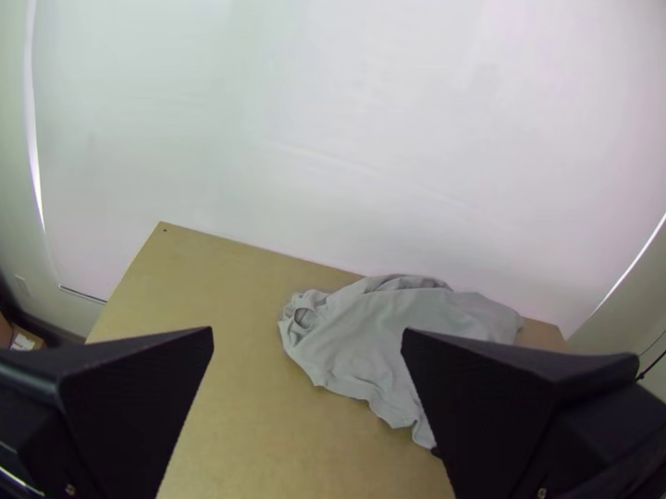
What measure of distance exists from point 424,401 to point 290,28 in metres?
0.53

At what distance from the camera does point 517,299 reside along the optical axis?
32.02 inches

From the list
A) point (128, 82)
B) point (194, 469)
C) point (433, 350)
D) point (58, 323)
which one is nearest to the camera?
point (433, 350)

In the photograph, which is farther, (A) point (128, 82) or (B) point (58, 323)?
(B) point (58, 323)

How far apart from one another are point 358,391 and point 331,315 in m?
0.14

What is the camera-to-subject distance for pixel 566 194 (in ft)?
2.01

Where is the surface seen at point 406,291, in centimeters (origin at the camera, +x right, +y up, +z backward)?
(15.5, -8.8, -65.8)

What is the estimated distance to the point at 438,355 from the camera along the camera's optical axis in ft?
0.27

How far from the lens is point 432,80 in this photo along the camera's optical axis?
18.80 inches

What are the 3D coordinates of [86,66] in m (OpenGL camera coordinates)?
(-0.460, 0.359, -0.395)

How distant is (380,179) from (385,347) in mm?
318

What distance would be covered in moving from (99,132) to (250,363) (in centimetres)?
53.8

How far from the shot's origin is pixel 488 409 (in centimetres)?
5.9

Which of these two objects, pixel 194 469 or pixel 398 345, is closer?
pixel 194 469

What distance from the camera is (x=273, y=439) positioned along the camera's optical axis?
1.253 ft

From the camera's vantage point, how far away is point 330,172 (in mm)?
587

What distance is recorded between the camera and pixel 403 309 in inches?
24.92

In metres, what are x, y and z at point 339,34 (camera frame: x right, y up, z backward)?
(0.016, 0.344, -0.428)

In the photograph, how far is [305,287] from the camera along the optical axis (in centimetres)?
63.2

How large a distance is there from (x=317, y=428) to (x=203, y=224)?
46.4 cm

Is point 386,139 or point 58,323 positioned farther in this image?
point 58,323

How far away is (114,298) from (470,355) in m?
0.56

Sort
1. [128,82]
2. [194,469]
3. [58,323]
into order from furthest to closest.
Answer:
1. [58,323]
2. [128,82]
3. [194,469]
